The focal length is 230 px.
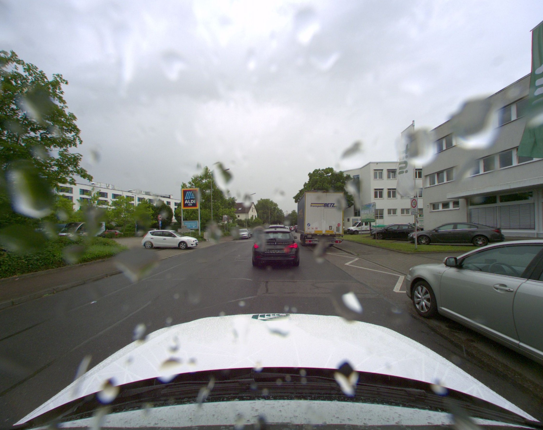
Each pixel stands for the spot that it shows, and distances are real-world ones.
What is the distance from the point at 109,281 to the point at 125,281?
682mm

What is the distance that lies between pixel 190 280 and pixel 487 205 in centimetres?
2697

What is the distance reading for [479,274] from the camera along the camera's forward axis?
302 centimetres

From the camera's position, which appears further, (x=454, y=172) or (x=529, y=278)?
(x=454, y=172)

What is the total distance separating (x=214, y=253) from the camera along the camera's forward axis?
14018 millimetres

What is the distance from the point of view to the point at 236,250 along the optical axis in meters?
15.4

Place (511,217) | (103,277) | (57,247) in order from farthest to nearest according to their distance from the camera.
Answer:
(511,217) → (57,247) → (103,277)

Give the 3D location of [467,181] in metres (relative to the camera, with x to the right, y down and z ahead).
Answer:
(19.55, -3.20, 23.74)

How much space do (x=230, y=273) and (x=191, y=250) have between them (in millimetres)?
10244

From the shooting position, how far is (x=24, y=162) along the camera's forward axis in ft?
35.0

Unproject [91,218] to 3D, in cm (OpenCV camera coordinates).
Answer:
(-2861, 52, 3640)

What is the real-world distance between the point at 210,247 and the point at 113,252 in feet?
27.3

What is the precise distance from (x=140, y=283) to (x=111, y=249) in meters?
7.36

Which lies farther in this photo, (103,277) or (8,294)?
(103,277)

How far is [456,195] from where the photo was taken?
901 inches

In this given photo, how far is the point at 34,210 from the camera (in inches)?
334

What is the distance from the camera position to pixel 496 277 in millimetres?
2803

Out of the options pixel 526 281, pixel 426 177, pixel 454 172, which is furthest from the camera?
pixel 426 177

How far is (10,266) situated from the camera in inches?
287

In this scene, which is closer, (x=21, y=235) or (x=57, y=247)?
(x=21, y=235)

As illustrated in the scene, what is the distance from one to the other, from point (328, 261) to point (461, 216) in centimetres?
2249

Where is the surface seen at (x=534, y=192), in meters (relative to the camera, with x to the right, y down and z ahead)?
(20.02, -1.68, 18.20)

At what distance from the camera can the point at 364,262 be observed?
10.3 m
